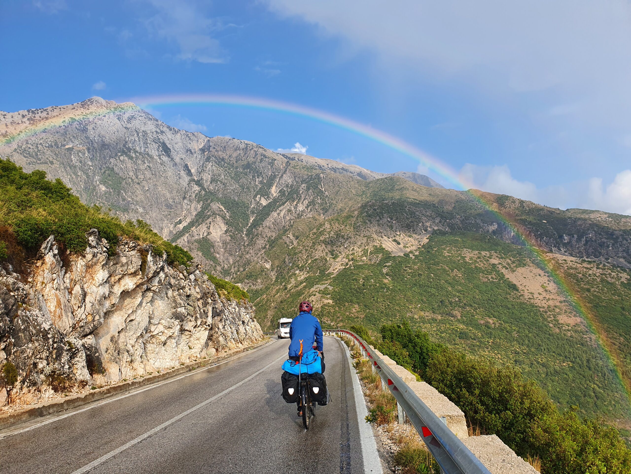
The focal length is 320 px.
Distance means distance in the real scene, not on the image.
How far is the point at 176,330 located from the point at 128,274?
4330 millimetres

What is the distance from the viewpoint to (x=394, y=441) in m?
4.71

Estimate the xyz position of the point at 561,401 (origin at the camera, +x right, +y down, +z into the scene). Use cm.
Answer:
(3858, 2573, 4984)

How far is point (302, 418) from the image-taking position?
582cm

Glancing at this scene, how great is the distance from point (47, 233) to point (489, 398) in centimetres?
1588

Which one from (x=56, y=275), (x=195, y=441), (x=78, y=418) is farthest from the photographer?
(x=56, y=275)

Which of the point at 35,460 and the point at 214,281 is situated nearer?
the point at 35,460

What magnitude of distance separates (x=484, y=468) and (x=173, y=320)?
17.2 metres

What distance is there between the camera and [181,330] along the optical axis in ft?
58.2

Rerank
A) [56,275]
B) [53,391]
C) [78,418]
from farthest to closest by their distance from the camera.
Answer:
[56,275] > [53,391] > [78,418]

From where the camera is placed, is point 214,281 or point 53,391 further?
point 214,281

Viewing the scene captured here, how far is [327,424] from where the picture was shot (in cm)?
580

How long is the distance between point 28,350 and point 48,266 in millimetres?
3324

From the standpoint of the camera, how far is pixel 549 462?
5.72m

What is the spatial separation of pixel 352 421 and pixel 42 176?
741 inches

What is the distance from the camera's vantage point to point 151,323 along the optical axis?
50.1ft

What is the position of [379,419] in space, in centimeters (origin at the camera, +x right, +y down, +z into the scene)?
(117, 332, 579)

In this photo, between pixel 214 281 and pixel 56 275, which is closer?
pixel 56 275

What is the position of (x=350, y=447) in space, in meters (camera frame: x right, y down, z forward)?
(0.50, 3.04, 4.60)

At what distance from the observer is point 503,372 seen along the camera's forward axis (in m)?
12.6

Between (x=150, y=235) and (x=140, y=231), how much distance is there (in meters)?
1.31

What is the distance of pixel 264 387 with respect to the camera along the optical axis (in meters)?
9.41

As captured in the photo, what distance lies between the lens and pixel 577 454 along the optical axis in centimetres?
547
